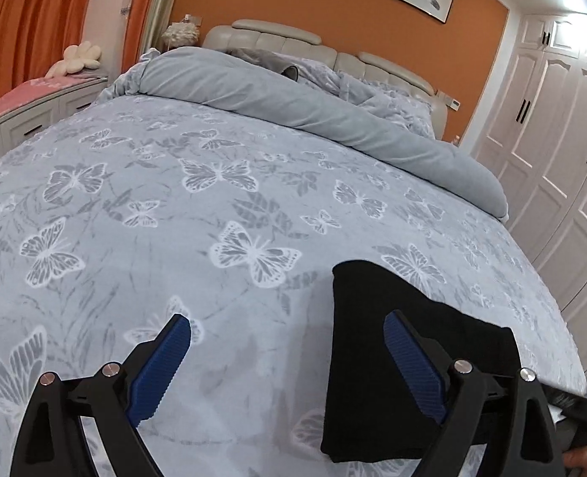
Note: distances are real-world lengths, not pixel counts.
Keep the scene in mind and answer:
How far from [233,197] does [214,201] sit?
36 mm

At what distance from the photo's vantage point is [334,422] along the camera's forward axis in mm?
176

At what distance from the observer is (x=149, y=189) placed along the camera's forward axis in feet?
1.188

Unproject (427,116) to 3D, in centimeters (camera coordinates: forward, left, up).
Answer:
(134.4, -84.3, 76.0)

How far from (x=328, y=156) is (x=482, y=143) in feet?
6.704

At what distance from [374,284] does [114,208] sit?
362mm

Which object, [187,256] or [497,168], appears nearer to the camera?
[187,256]

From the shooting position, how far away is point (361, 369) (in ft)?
0.673

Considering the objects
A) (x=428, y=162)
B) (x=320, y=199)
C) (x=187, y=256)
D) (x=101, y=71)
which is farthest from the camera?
(x=101, y=71)

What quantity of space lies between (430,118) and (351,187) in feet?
4.757

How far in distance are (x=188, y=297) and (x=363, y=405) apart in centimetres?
19.8

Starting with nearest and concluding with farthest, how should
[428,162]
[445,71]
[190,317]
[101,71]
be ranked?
[190,317], [428,162], [101,71], [445,71]

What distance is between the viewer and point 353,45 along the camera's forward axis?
4.854 feet

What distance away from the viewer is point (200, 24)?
1437 millimetres

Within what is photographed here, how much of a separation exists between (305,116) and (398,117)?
0.644 meters

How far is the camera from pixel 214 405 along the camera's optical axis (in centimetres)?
17.5

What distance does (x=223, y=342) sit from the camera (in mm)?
223

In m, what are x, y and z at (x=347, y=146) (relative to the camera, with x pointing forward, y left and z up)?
(0.859, -0.190, 0.321)

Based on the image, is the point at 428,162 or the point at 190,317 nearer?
the point at 190,317

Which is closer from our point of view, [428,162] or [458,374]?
[458,374]

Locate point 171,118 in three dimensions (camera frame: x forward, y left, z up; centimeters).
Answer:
(63.2, 34.7, 34.6)

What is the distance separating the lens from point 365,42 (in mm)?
1461

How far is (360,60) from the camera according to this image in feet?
4.785
